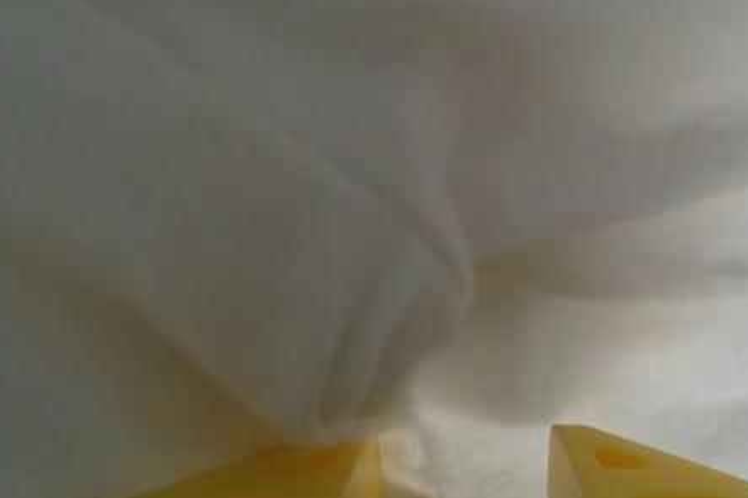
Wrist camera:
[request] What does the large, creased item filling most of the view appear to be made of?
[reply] Thin, soft fabric
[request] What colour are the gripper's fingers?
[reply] Yellow
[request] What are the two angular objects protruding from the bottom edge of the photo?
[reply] They appear to be the fingers of the gripper.
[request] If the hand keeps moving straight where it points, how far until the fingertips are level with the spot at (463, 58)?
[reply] approx. 0.7 centimeters
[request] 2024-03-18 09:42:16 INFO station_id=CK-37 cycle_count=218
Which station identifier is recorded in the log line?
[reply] CK-37
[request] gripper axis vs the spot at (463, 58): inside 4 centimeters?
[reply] no
